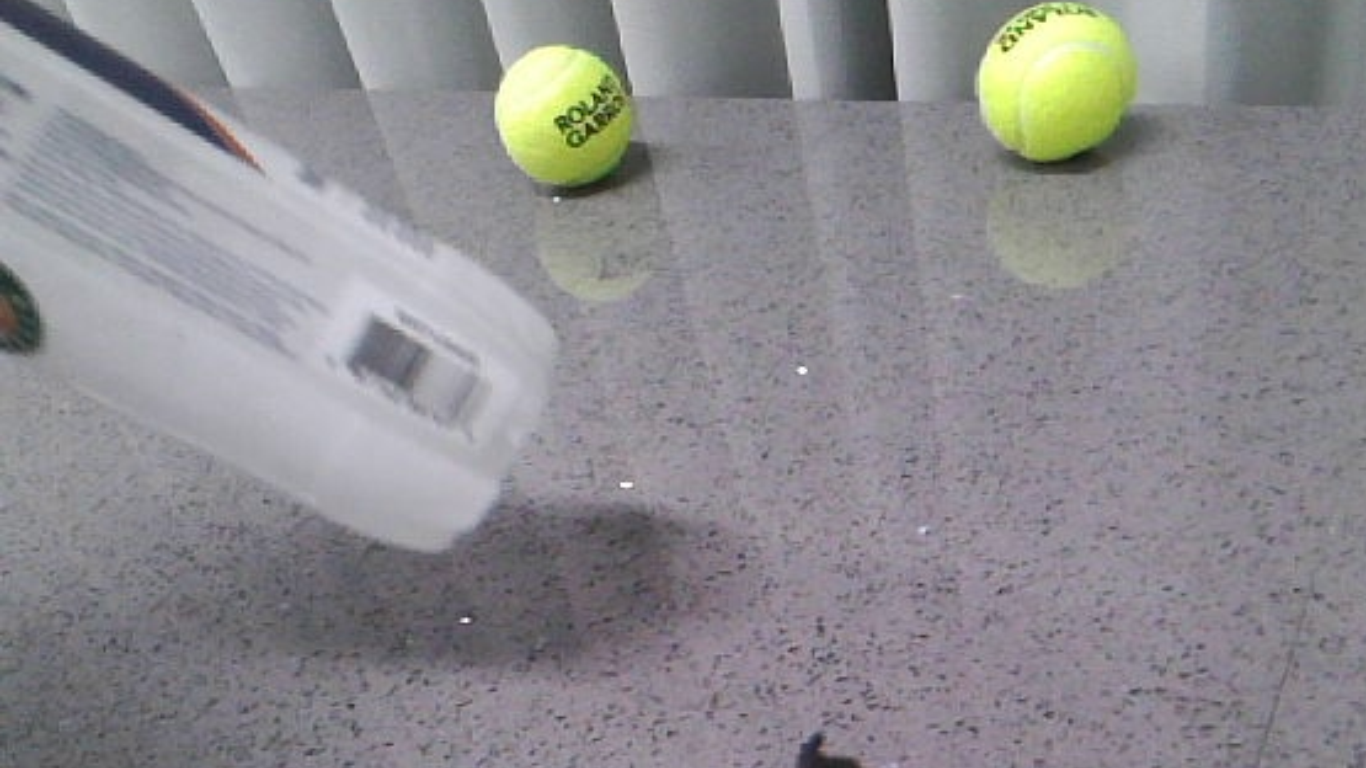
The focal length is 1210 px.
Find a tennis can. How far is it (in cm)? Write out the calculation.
Location: (249, 333)
Edges: (144, 420), (297, 161)
Apparent span = sqrt((297 - 144)^2 + (420 - 161)^2) = 301 px
True span ≈ 6.9 cm
Distance = focal length * true span / apparent span = 1210 * 6.9 / 301 = 27.7 cm
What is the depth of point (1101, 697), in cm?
30.5
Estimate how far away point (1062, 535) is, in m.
0.356
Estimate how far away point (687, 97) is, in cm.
69.8
